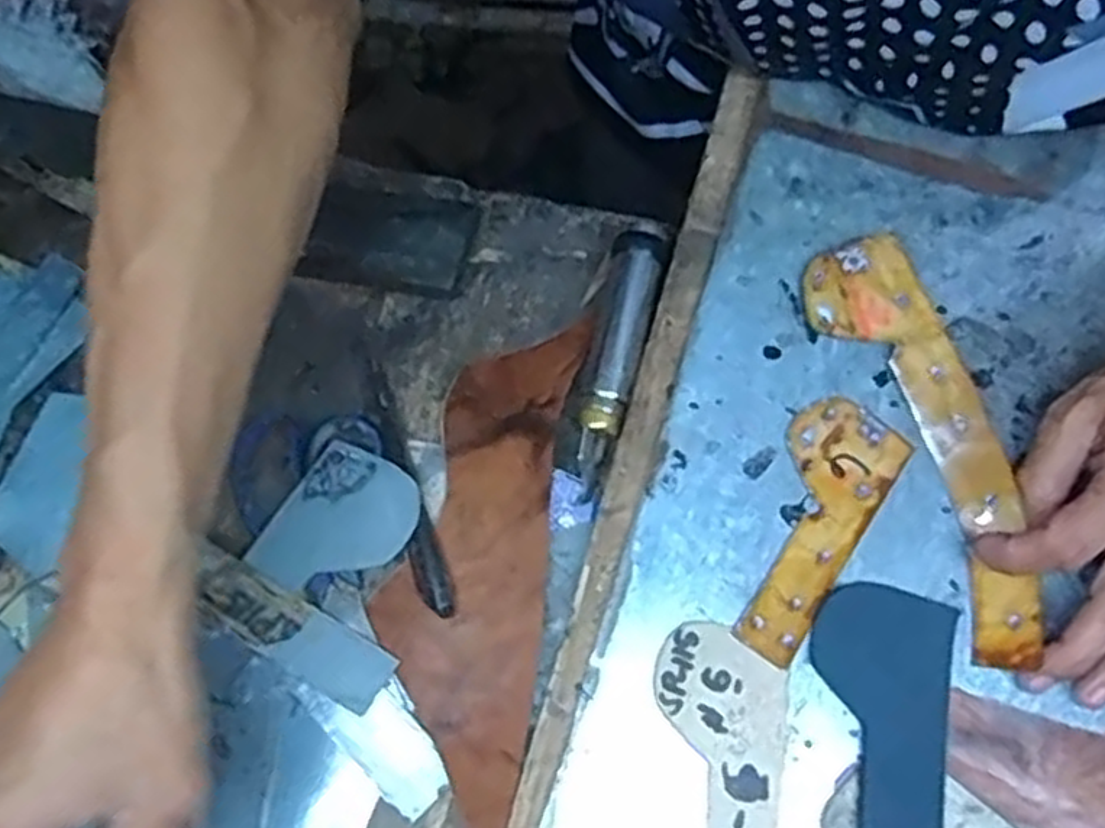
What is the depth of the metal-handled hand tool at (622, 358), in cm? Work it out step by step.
Edge pixels: (644, 229), (581, 481)
True size parallel to the image plane ≈ 12.4 cm
Size in the image = √((644 - 581)² + (481 - 229)²) = 260 px
Focal length ≈ 960 px
Distance = focal length · true size / size in the image = 960 · 12.4 / 260 = 45.8 cm
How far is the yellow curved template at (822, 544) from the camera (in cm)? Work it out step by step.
Edge pixels: (867, 412), (736, 637)
True size parallel to the image plane ≈ 11.5 cm
Size in the image = √((867 - 736)² + (637 - 412)²) = 260 px
Distance = focal length · true size / size in the image = 960 · 11.5 / 260 = 42.5 cm
